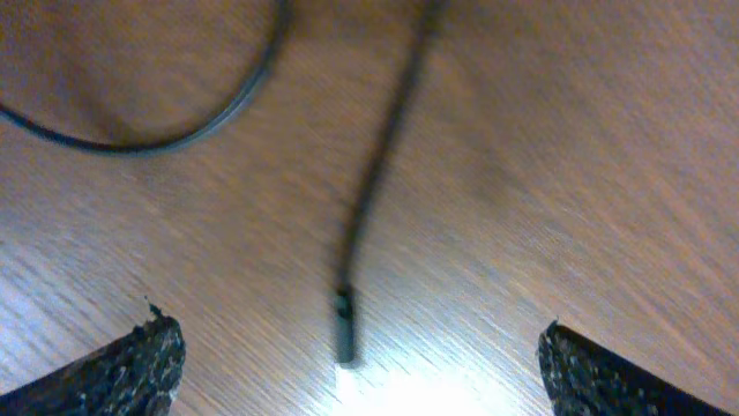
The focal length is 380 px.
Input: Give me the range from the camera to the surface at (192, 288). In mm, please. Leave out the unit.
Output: 120
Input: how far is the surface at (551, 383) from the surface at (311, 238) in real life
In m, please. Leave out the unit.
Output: 0.076
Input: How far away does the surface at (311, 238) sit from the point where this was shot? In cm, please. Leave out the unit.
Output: 11.6
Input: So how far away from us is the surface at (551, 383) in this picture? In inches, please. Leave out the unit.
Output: 3.7
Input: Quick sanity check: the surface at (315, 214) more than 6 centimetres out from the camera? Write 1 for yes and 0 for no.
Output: 1
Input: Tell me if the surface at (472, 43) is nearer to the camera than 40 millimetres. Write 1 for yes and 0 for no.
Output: 0
